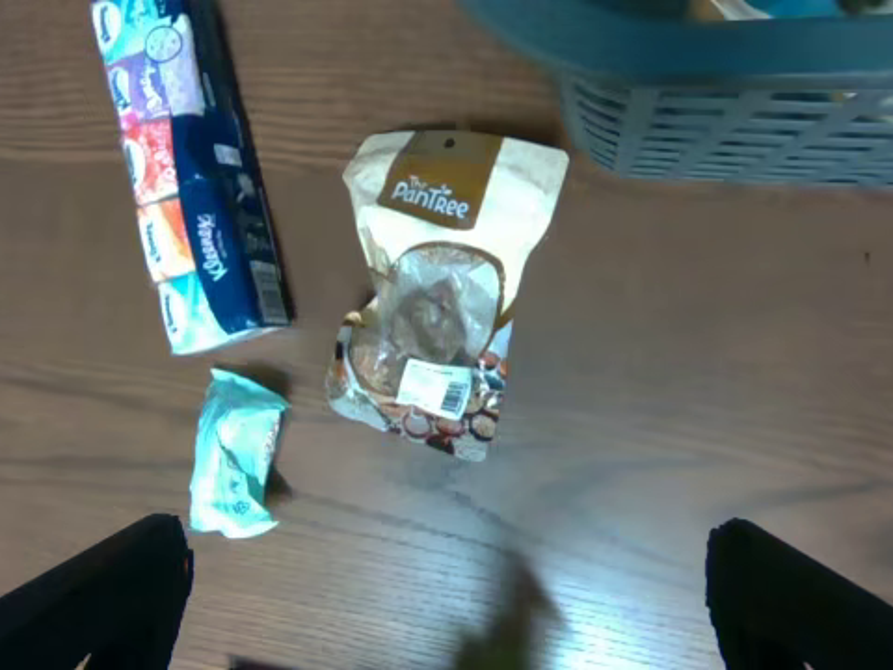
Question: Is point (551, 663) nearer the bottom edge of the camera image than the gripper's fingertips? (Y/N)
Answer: Y

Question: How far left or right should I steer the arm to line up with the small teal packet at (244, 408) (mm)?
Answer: 140 mm left

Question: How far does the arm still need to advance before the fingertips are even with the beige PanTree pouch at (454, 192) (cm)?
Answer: approximately 32.0 cm

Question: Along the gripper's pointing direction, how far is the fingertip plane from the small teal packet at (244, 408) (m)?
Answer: approximately 0.285 m

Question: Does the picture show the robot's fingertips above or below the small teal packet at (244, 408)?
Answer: below

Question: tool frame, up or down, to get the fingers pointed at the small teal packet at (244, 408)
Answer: down

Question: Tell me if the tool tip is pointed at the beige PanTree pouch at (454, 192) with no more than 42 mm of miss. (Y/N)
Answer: Y

